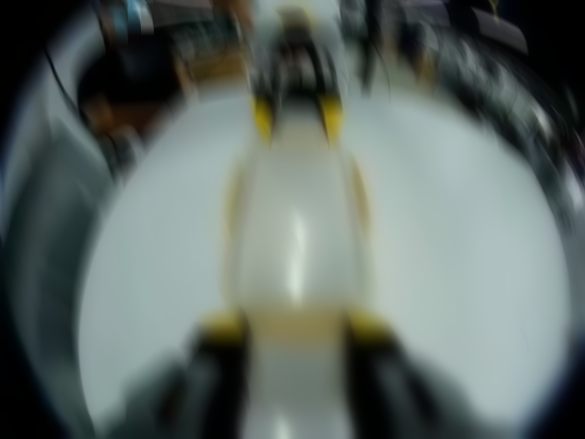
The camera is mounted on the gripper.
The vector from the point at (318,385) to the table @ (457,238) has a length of 18.9 cm.
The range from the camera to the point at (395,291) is 12.9 cm.
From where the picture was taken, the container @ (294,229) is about 15.2 cm away.
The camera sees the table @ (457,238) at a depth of 15.0 cm.
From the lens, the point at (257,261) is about 14.1 cm away.
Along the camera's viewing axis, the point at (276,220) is 15.8 cm out.
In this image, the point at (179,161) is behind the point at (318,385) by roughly 10.4 cm.
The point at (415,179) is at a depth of 18.7 cm.
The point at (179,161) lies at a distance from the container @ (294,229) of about 17.4 cm.
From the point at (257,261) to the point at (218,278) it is 3.3 cm.
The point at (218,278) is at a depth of 13.5 cm.
